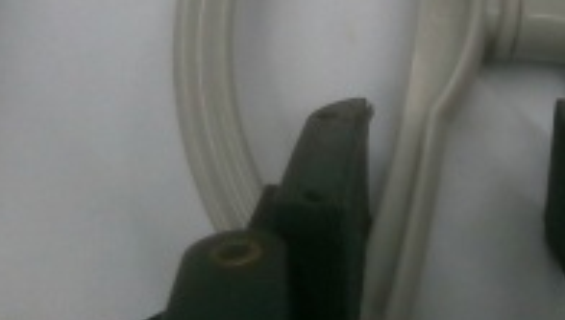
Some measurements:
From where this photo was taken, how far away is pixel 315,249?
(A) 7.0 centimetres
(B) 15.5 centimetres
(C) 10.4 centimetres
A
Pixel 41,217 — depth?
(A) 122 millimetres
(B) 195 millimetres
A
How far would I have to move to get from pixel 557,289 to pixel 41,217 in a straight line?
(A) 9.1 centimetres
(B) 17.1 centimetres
A
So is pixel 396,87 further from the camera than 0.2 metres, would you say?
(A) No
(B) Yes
A
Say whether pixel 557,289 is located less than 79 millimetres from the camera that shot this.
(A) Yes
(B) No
B
